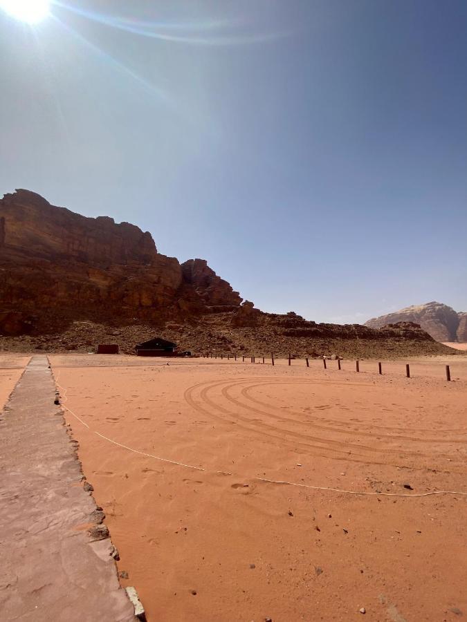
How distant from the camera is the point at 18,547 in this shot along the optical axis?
230cm

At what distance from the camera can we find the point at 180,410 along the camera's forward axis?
26.3ft

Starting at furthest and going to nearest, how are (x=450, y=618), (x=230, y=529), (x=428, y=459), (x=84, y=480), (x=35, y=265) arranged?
(x=35, y=265)
(x=428, y=459)
(x=84, y=480)
(x=230, y=529)
(x=450, y=618)

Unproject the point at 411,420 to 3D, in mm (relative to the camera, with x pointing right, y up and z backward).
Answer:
(4668, -2879, -7523)

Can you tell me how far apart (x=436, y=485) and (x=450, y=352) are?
76.4 metres

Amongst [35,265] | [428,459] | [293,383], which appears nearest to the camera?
[428,459]

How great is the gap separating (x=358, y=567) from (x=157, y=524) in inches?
74.8

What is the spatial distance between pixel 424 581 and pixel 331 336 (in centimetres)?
6684

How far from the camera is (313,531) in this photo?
9.55 feet

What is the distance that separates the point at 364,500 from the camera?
357cm

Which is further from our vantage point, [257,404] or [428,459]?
[257,404]

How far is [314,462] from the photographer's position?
15.5 feet

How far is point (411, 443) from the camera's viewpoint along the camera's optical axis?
5.78 metres

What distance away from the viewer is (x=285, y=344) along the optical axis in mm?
56875

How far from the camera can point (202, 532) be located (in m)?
2.83

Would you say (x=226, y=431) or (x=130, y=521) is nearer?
(x=130, y=521)

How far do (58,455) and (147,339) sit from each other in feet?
178

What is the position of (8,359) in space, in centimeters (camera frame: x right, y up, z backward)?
(-2407, -515, -3067)

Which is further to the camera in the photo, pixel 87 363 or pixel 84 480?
pixel 87 363

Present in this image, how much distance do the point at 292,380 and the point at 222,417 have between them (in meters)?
9.27

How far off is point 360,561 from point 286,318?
7040cm

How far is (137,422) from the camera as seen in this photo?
21.7ft

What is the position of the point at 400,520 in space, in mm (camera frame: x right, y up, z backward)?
(1841, -2318, -3164)
